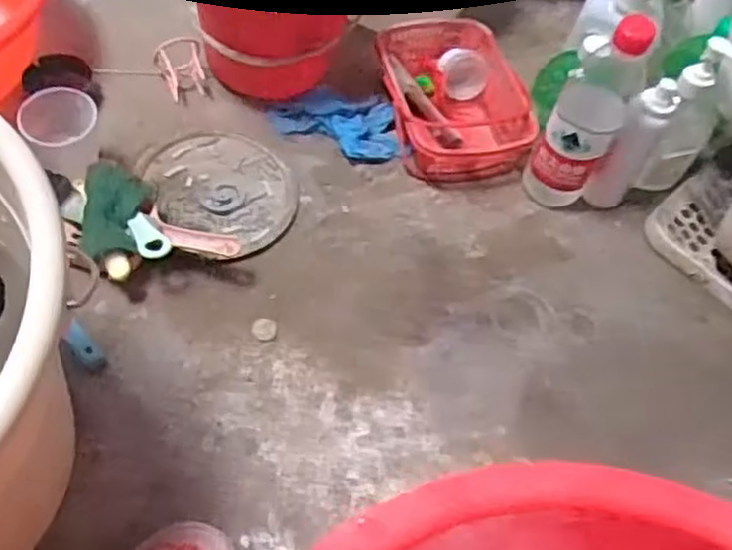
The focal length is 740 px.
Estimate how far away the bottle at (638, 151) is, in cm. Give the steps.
Edges: (670, 78), (593, 207)
Physical span ≈ 14.9 cm
Apparent span = √((670 - 593)² + (207 - 78)²) = 150 px
Distance from the camera = focal length · physical span / apparent span = 740 · 14.9 / 150 = 73.5 cm
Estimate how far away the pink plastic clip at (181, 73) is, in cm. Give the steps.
Edges: (169, 38), (183, 100)
Physical span ≈ 7.3 cm
Apparent span = √((183 - 169)² + (100 - 38)²) = 64 px
Distance from the camera = focal length · physical span / apparent span = 740 · 7.3 / 64 = 84.4 cm
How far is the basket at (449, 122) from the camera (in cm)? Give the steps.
Edges: (440, 18), (478, 180)
Physical span ≈ 18.8 cm
Apparent span = √((478 - 440)² + (180 - 18)²) = 166 px
Distance from the camera = focal length · physical span / apparent span = 740 · 18.8 / 166 = 83.8 cm
